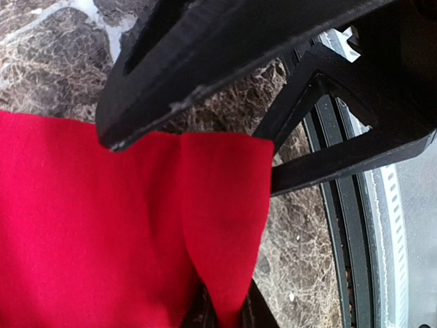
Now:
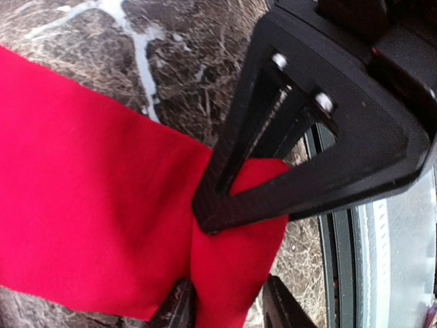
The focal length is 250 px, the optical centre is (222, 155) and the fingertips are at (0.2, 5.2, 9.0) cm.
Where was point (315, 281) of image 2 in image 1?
[326, 272]
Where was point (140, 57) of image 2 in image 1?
[115, 49]
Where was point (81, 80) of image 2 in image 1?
[55, 79]
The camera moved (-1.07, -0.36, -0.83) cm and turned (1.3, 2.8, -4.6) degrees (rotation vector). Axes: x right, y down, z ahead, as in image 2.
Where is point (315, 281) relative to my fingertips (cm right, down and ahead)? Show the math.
Same point in image 1: (326, 272)
Lens distortion: too large to triangulate
Estimated depth: about 14.5 cm
Right of the camera: about 6.3 cm
Down from the camera: about 8.4 cm
Offset = (right, down, depth) - fingertips = (6.3, 8.4, 14.5) - (0.2, 5.2, 9.0) = (6.1, 3.2, 5.5) cm
Between the fingers? no
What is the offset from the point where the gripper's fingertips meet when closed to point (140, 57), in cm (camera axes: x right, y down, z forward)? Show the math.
Same point in image 1: (115, 49)
Lens distortion: too large to triangulate
Estimated depth: about 10.2 cm
Right of the camera: about -3.7 cm
Down from the camera: about -4.4 cm
Offset = (right, down, depth) - fingertips = (-3.7, -4.4, 10.2) - (0.2, 5.2, 9.0) = (-3.9, -9.6, 1.2) cm
Between the fingers? no
